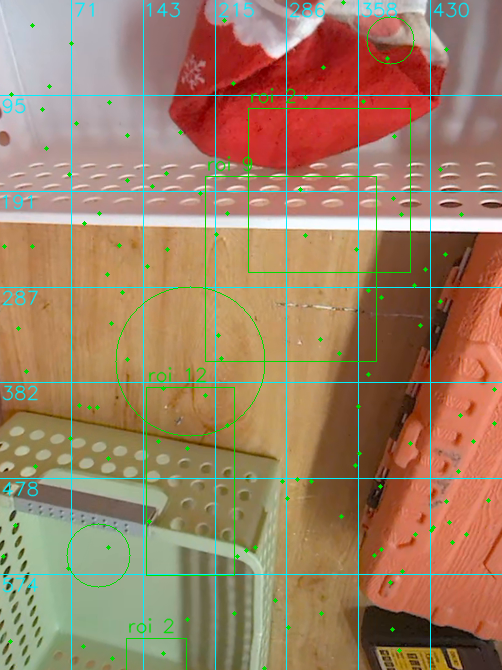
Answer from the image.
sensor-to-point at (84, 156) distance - 31.2 cm
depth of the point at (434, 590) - 36.6 cm
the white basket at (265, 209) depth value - 22.9 cm
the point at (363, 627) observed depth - 47.5 cm
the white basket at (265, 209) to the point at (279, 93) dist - 5.1 cm
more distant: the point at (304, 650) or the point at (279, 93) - the point at (304, 650)
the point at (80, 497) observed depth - 37.5 cm
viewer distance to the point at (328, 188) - 23.9 cm
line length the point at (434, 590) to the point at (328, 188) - 26.2 cm
